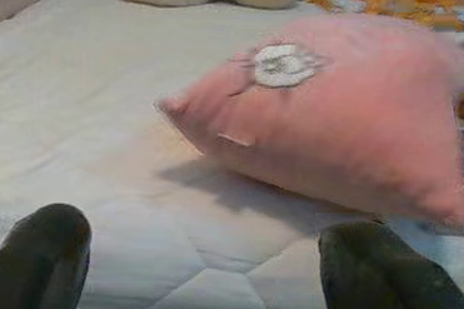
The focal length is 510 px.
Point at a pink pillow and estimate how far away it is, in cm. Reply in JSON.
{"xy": [337, 111], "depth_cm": 41.5}
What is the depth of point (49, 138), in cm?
58.2
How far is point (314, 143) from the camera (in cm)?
41.4
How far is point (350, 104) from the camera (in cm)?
41.8
